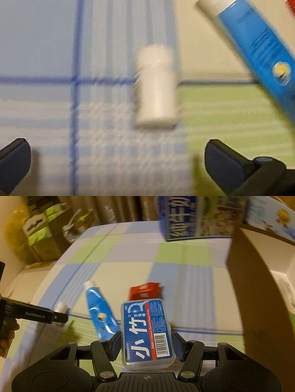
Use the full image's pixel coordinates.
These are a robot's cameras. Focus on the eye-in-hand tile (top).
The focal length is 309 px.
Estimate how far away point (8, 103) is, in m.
0.185
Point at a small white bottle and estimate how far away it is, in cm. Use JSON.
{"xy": [156, 92], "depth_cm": 17.9}
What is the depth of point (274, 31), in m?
0.219
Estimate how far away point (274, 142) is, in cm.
19.6
